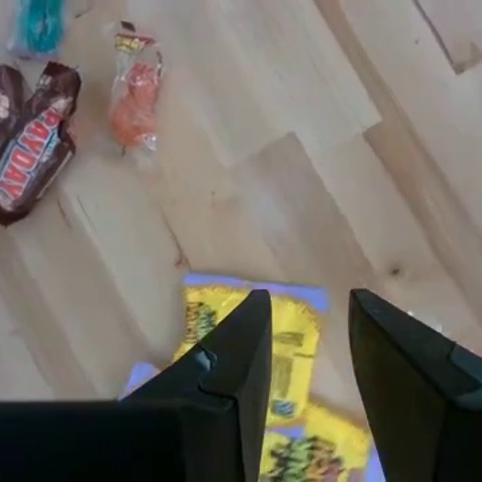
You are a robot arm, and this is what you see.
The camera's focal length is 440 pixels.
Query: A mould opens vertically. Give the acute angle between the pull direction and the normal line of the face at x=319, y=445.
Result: 5°.
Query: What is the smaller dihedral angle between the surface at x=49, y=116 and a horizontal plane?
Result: 13°.
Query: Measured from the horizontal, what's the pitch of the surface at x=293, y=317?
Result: 14°.
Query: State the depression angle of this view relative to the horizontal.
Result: 78°.
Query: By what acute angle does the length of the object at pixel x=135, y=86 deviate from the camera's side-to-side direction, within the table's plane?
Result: 88°.
